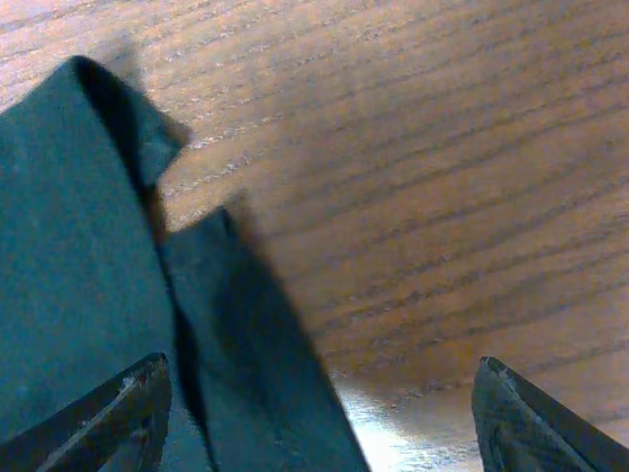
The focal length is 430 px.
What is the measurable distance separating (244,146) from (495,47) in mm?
70

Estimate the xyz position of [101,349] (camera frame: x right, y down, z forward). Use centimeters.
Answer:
(-6.2, 3.3, 12.4)

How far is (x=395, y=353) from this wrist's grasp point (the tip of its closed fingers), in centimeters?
2.4

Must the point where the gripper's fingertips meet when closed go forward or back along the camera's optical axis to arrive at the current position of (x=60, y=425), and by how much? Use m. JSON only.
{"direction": "back", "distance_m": 0.032}

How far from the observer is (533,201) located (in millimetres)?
103

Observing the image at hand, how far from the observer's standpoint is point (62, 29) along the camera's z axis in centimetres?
13.2

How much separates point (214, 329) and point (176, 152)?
0.051m

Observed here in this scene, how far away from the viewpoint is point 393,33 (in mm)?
111

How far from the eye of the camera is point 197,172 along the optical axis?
0.397 ft

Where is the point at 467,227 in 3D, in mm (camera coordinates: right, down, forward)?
(38, -2, 106)

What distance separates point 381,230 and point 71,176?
0.092 meters

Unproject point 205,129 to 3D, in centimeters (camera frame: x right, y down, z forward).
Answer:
(-3.1, -3.0, 12.1)

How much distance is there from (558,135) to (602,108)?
0.012m

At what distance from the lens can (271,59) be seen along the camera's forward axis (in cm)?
11.8

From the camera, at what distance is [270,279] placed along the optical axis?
11.5cm

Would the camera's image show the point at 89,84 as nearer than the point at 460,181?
No

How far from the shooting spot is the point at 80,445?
62 millimetres

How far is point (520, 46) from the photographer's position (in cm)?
10.4

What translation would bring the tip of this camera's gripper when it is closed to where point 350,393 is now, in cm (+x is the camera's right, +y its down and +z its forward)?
(0.8, 0.7, 1.5)

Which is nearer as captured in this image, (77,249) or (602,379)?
(602,379)

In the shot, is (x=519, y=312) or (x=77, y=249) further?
(x=77, y=249)

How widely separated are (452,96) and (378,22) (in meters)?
0.028

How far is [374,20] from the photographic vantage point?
11.2 centimetres

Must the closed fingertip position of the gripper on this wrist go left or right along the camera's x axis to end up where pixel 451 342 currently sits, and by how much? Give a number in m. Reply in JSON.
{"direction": "right", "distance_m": 0.033}

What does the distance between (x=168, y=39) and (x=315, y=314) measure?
0.090m
